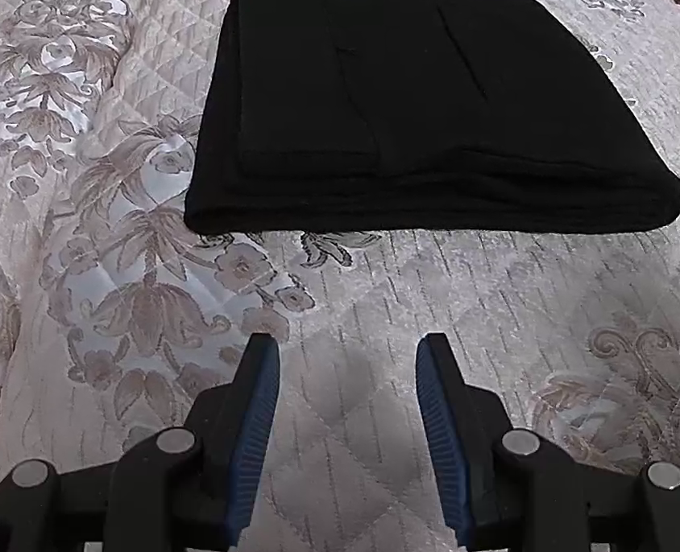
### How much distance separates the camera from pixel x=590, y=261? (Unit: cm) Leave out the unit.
24.1

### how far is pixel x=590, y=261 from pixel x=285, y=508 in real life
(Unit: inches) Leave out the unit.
7.6

